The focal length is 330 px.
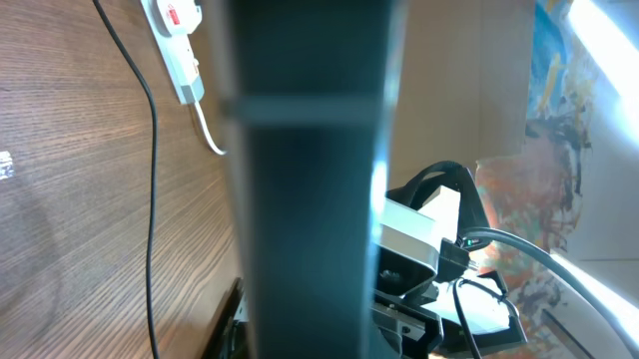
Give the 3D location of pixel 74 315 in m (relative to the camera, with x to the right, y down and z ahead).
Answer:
(-0.207, 0.114, 0.270)

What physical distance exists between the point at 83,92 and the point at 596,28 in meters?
2.827

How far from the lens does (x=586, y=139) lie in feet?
7.685

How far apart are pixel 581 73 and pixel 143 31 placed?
2775mm

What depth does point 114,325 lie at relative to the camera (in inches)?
12.45

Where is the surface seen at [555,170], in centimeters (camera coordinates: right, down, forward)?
(179.5, -7.9, 244.4)

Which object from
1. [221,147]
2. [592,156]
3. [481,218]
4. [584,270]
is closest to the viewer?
[481,218]

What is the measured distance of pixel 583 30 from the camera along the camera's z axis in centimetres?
211.0

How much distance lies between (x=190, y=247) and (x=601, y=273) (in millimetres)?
3366

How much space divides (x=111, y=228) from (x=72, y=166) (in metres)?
0.074

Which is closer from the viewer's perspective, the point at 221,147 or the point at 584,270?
the point at 221,147

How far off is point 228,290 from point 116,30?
464 mm

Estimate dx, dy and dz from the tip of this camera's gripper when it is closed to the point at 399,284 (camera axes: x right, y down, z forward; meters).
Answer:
(0.037, 0.014, 0.052)

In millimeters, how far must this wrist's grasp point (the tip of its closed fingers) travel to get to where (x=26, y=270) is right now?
256

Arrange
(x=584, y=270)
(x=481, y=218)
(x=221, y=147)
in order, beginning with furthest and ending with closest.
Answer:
1. (x=584, y=270)
2. (x=221, y=147)
3. (x=481, y=218)

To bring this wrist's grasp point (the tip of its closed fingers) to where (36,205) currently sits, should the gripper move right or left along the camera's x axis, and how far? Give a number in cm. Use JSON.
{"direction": "left", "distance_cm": 21.5}

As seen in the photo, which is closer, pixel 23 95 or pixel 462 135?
pixel 23 95

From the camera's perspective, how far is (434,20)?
0.873 meters

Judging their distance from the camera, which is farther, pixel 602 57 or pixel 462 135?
pixel 602 57

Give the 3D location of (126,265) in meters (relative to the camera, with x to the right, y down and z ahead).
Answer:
(-0.204, 0.090, 0.338)

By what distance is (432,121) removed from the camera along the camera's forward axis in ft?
3.148

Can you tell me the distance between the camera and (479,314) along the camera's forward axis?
0.376 meters

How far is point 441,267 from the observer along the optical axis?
139 mm

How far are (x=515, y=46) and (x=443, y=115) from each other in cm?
25.7

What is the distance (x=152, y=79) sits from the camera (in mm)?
411

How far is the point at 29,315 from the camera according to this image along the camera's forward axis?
9.20 inches

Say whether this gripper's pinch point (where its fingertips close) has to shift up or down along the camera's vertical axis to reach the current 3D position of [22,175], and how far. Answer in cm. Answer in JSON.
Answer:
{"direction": "up", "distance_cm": 3.8}
